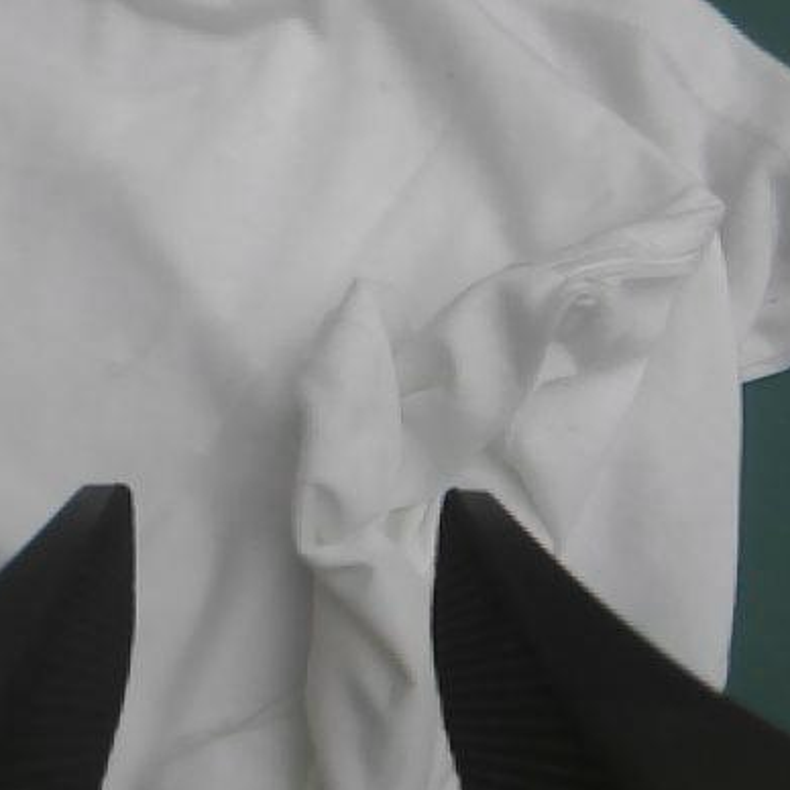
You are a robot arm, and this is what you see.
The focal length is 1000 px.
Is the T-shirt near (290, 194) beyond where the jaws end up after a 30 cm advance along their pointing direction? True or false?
False
